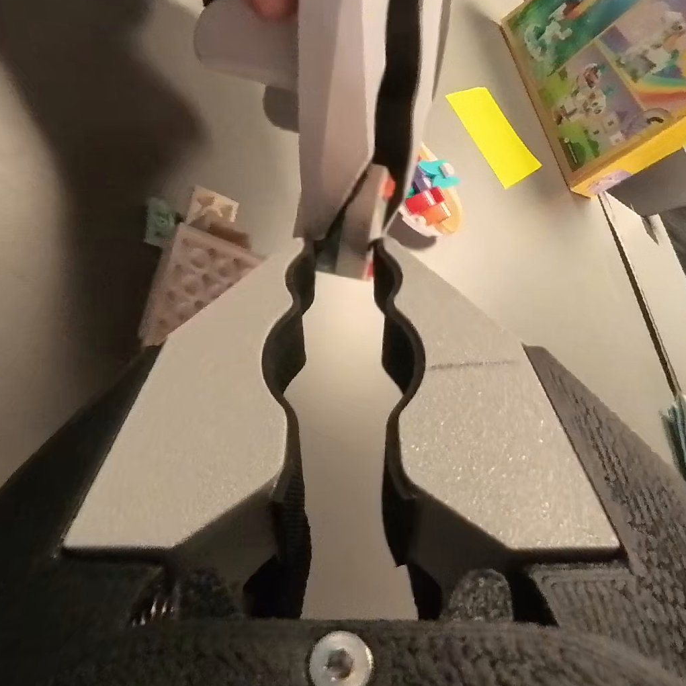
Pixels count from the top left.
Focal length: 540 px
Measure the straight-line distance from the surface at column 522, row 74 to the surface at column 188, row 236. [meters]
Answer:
0.445 meters
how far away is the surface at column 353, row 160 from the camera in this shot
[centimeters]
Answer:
13.6 centimeters
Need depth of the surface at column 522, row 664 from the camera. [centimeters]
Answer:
5.3 centimeters
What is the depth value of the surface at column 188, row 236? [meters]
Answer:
0.151 meters
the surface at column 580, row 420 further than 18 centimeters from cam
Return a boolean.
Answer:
False
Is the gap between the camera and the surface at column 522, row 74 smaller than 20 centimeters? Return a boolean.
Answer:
False
